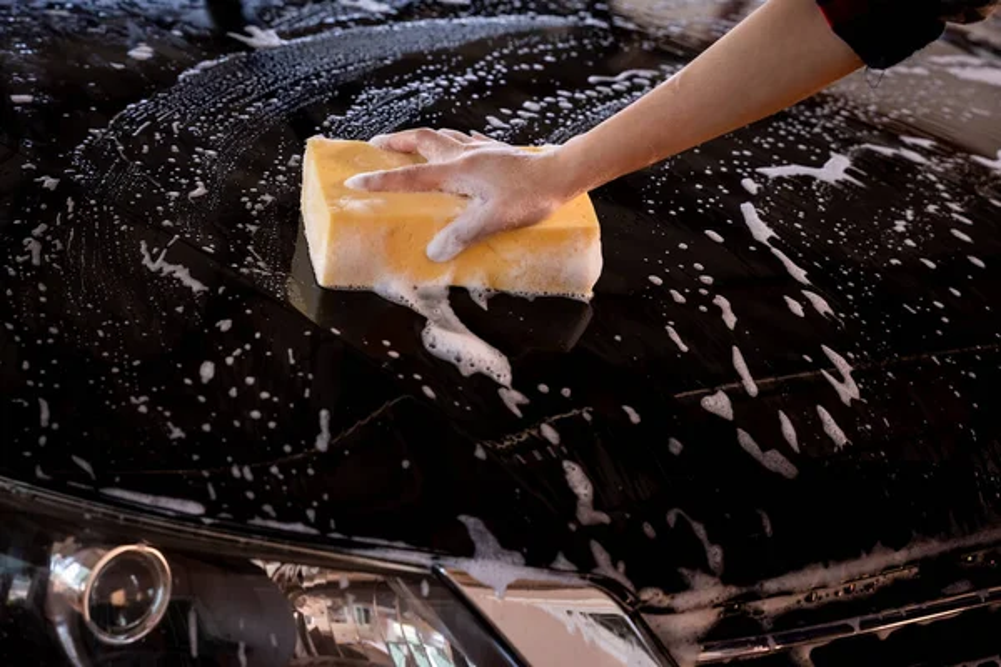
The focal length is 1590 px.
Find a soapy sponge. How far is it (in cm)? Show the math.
Pixel: (416, 220)
Endpoints: (302, 204), (599, 270)
Apparent span = √((599 - 302)² + (270 - 204)²) = 304 px
Actual span ≈ 22.0 cm
Depth = focal length × actual span / apparent span = 1590 × 22.0 / 304 = 115.1 cm
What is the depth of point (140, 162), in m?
1.201
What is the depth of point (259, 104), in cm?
132.2
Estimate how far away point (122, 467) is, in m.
0.947
